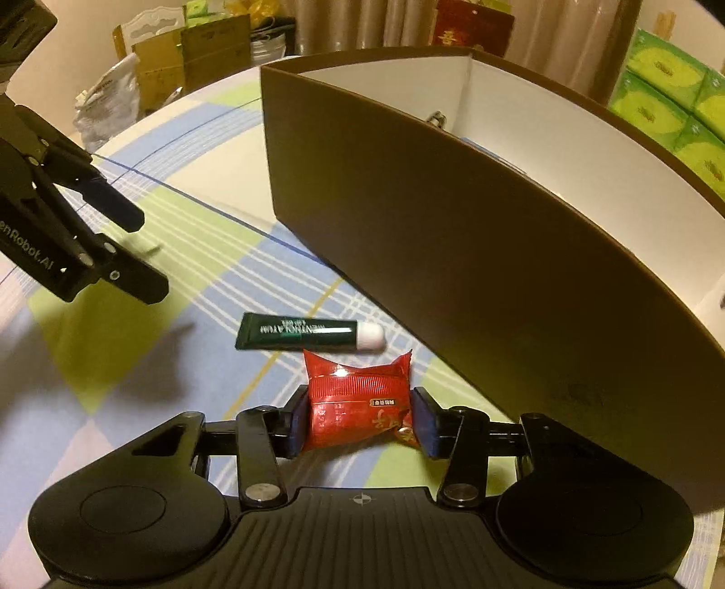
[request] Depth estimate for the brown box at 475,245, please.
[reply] Roughly 0.121 meters from the viewpoint.
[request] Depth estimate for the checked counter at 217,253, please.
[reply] Roughly 0.214 meters from the viewpoint.
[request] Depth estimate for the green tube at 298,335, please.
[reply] Roughly 0.176 meters from the viewpoint.
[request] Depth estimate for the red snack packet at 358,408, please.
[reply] Roughly 0.122 meters from the viewpoint.
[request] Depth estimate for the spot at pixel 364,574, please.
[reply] Roughly 0.038 meters from the viewpoint.
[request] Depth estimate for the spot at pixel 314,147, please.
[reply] Roughly 0.157 meters from the viewpoint.
